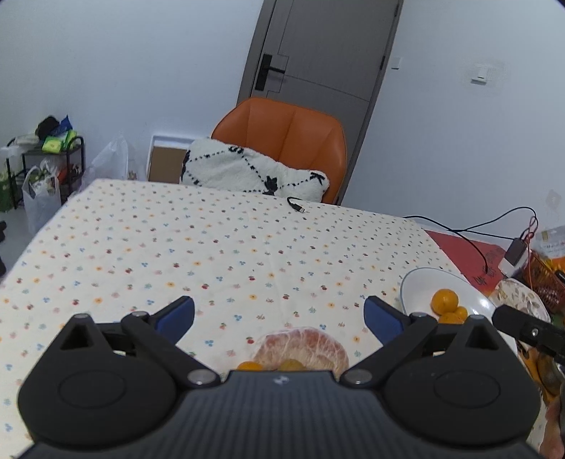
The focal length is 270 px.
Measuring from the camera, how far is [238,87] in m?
1.463

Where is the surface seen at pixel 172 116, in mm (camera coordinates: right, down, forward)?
(-684, -709, 1470)

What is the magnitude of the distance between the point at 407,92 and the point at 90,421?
68.17 inches

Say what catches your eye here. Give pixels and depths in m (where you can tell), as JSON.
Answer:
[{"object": "white pillow", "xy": [247, 171], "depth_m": 0.829}, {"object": "flowered tablecloth", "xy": [175, 246], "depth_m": 0.323}, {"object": "white plate", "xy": [420, 282], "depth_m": 0.334}, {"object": "woven basket", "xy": [545, 282]}, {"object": "orange chair", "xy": [283, 139], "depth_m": 0.941}, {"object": "peeled pomelo", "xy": [301, 349], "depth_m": 0.220}]

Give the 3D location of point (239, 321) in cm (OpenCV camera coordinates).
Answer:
(-4.2, 9.1, 25.0)

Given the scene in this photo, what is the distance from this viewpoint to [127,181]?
43.5 cm

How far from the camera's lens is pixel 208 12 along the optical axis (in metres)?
1.155

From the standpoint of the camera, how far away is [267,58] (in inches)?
54.42

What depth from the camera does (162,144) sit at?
1.475m

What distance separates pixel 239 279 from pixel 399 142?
1430mm

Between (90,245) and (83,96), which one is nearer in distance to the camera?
(90,245)

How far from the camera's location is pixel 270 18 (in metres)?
1.237

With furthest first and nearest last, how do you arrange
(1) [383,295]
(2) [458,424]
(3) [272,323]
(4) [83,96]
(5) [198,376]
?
(4) [83,96], (1) [383,295], (3) [272,323], (5) [198,376], (2) [458,424]

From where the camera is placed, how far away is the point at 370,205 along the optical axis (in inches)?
64.65

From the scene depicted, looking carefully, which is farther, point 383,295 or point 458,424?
point 383,295

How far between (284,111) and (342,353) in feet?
2.949

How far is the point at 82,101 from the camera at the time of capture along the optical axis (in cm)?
123.1

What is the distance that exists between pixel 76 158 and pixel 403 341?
1983 mm
